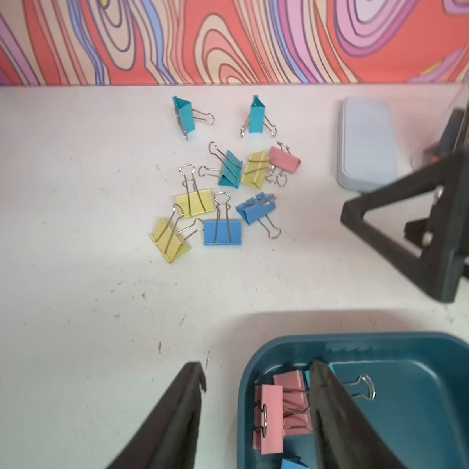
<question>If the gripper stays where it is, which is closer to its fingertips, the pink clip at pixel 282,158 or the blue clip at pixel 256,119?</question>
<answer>pink clip</answer>
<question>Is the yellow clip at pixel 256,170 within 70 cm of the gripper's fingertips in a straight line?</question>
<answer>Yes</answer>
